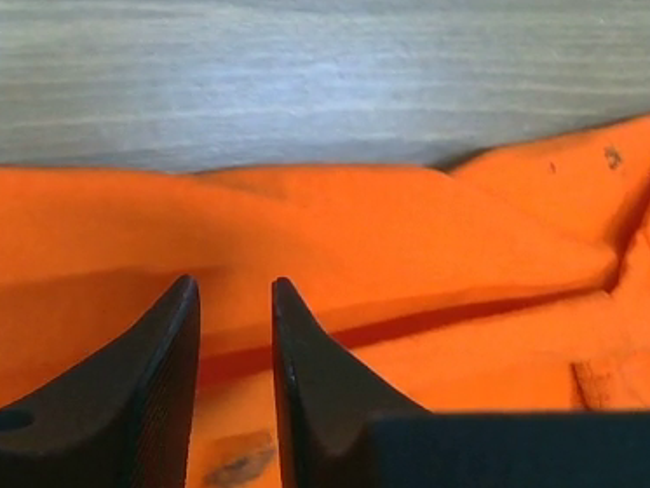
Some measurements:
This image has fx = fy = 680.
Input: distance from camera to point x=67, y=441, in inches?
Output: It's roughly 2.4 in from the lens.
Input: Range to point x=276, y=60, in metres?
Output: I'd estimate 0.174 m.
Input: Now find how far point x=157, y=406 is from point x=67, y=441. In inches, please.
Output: I'd say 1.1 in.
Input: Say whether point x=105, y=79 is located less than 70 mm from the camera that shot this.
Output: No
